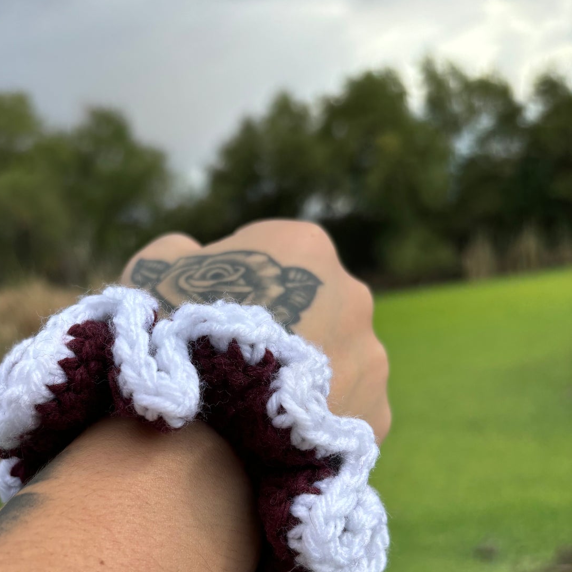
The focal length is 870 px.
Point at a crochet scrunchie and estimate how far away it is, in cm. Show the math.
Position in the image: (244, 412)
Opposite edges: (48, 320), (381, 568)
Span in pixels = √((381 - 48)² + (568 - 320)²) = 415 px
Physical span ≈ 11.0 cm
Depth = focal length × physical span / span in pixels = 870 × 11.0 / 415 = 23.1 cm
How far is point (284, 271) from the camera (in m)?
0.319
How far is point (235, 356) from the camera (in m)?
0.230
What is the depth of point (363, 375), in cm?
31.3
